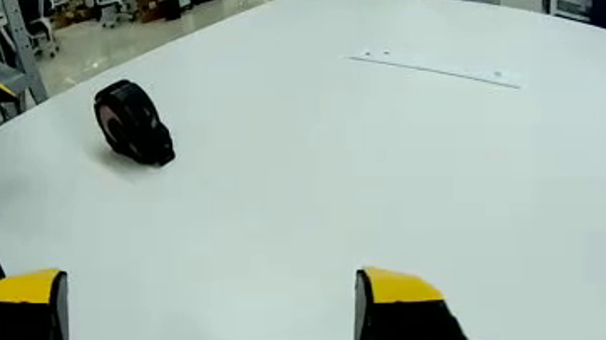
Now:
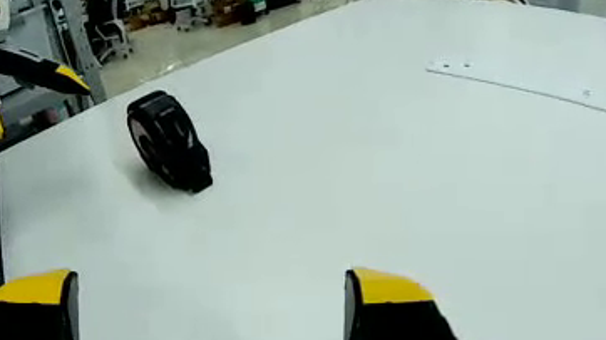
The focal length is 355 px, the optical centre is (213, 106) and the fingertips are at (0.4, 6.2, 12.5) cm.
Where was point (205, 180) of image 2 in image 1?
[168, 155]
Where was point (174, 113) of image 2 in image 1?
[140, 98]
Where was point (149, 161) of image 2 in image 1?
[116, 144]
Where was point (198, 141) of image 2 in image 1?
[160, 122]
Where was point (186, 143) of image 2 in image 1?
[150, 124]
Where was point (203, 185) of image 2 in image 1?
[167, 159]
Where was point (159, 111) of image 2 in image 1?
[128, 97]
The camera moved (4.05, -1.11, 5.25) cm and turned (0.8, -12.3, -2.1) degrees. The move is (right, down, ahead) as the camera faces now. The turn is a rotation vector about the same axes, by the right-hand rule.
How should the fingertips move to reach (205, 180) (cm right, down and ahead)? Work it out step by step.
Match in image 1: (168, 155)
Lens distortion: small
With the camera's turn undone = (168, 155) rotated by (-0.8, 12.3, 2.1) degrees = (243, 160)
Parallax in x = 243 - 205 = 38 px
Pixels from centre = 243 - 213 = 30 px
Depth = (focal length · move right - pixels from centre · move ahead) / parallax = (355 · 4.05 - 30 · 5.25) / 38 = (1437.75 - 157.5) / 38 = 1280.25 / 38 = 33.7 cm
Right of the camera = (x - centre x) · depth / focal length = (205 - 213) · 33.7 / 355 = -0.8 cm
Down from the camera = (y - centre y) · depth / focal length = (180 - 106) · 33.7 / 355 = 7.0 cm
From the fingertips = (right, down, depth) - fingertips = (-0.8, 7.0, 33.7) - (0.4, 6.2, 12.5) = (-1.2, 0.8, 21.2) cm
Between the fingers? no
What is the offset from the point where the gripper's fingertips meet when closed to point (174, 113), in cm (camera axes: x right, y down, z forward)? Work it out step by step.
Match in image 1: (140, 98)
Lens distortion: small
With the camera's turn undone = (140, 98) rotated by (-0.8, 12.3, 2.1) degrees = (217, 102)
Parallax in x = 217 - 174 = 43 px
Pixels from centre = 217 - 213 = 4 px
Depth = (focal length · move right - pixels from centre · move ahead) / parallax = (355 · 4.05 - 4 · 5.25) / 43 = (1437.75 - 21) / 43 = 1416.75 / 43 = 32.9 cm
Right of the camera = (x - centre x) · depth / focal length = (174 - 213) · 32.9 / 355 = -3.6 cm
Down from the camera = (y - centre y) · depth / focal length = (113 - 106) · 32.9 / 355 = 0.6 cm
From the fingertips = (right, down, depth) - fingertips = (-3.6, 0.6, 32.9) - (0.4, 6.2, 12.5) = (-4.0, -5.6, 20.4) cm
Between the fingers? no
